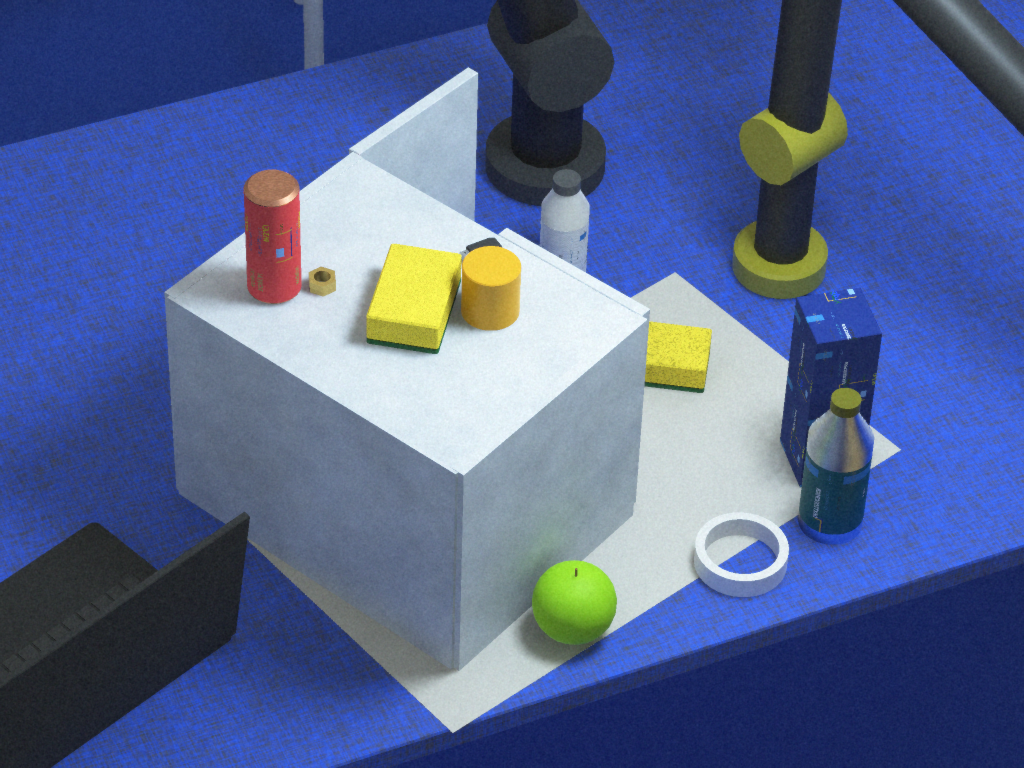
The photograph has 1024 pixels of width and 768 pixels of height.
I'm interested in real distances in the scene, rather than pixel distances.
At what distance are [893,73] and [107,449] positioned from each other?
1085 mm

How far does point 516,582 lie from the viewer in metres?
3.407

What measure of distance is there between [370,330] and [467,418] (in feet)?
0.450

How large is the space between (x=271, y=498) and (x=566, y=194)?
20.40 inches

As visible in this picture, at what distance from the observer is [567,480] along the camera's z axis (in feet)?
11.122

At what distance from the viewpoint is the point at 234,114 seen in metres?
3.996

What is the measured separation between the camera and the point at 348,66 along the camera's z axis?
4064mm

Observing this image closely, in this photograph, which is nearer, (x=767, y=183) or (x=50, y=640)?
(x=50, y=640)

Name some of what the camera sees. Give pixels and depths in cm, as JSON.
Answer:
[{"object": "sponge", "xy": [414, 298], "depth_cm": 332.2}]

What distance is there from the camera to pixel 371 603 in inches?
135.03

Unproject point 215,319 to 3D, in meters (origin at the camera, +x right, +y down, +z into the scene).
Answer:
(-0.287, -0.062, 3.347)

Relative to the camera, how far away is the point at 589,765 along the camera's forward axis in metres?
4.319

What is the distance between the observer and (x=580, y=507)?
3.444 m

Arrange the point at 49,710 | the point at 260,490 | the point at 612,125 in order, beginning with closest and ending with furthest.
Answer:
1. the point at 49,710
2. the point at 260,490
3. the point at 612,125

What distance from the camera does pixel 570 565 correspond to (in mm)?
3401

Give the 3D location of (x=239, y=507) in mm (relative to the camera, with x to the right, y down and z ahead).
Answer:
(-276, 125, 3496)

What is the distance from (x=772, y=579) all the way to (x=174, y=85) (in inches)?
80.25

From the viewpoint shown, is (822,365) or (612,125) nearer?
(822,365)
